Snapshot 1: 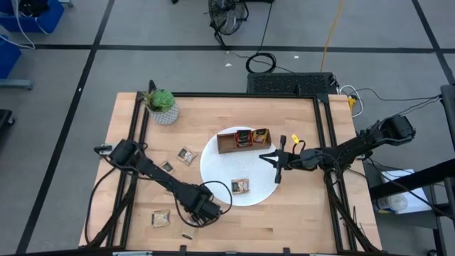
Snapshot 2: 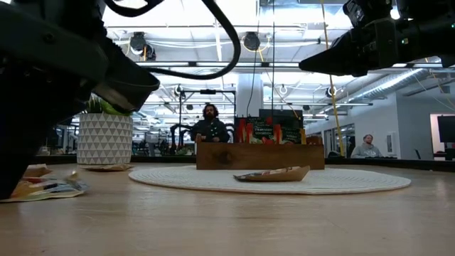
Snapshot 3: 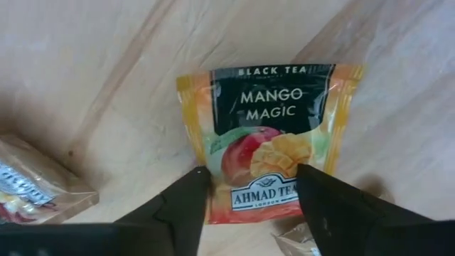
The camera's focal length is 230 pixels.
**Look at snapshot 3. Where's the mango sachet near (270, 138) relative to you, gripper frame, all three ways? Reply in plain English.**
6 millimeters to the right, 22 millimeters up and 14 millimeters back from the fingertips.

